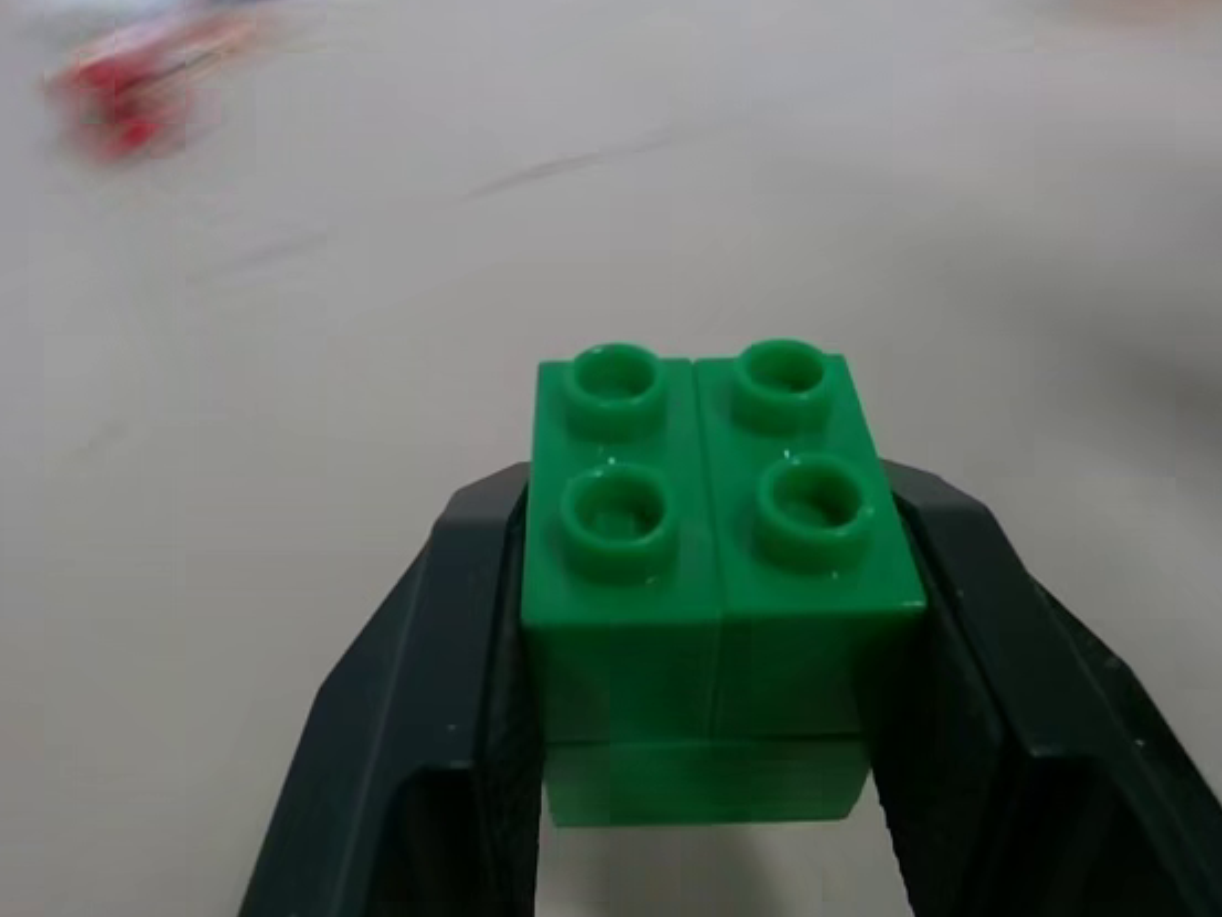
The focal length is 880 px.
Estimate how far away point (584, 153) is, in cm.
29.9
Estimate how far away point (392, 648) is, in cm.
6.5
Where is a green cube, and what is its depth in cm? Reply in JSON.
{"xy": [710, 553], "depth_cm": 7.1}
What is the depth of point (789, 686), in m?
0.073
